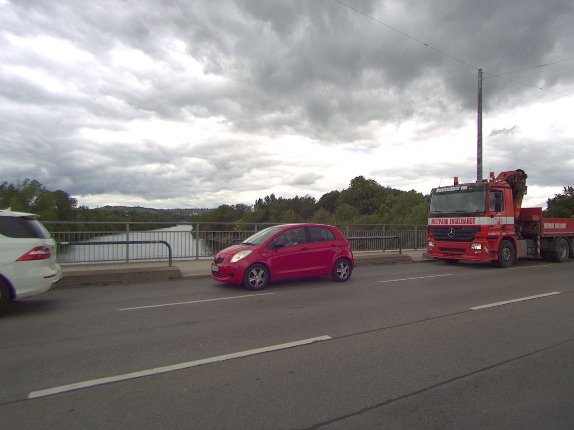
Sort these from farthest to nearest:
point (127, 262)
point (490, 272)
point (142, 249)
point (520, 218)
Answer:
point (520, 218)
point (142, 249)
point (127, 262)
point (490, 272)

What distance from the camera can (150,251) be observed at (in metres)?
12.0

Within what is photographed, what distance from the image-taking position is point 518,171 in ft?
44.3

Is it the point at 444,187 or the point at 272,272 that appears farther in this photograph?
the point at 444,187

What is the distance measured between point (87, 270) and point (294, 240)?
199 inches

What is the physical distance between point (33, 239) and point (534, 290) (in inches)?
369

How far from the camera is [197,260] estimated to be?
11.9 metres

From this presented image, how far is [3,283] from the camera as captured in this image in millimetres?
5789

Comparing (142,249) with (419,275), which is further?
(142,249)

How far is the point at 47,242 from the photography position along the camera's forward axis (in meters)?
6.04

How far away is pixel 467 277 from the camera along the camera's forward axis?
8.87 meters

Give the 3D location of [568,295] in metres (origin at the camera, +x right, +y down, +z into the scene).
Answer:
(5.40, 1.49, 6.57)

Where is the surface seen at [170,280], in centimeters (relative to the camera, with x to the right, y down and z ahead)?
(-297, 161, 914)

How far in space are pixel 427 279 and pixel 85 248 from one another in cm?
1005

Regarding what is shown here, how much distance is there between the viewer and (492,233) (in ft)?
39.8

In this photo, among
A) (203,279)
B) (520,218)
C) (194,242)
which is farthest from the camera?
(520,218)

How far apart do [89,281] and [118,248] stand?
3094 millimetres

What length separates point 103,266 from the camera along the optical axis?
34.5ft

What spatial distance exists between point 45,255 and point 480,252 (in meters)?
12.1

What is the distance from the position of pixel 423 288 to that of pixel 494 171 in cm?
940

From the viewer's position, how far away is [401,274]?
31.7 ft

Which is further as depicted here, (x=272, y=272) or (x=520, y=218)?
(x=520, y=218)

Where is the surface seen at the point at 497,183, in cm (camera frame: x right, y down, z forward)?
(739, -106, 1211)
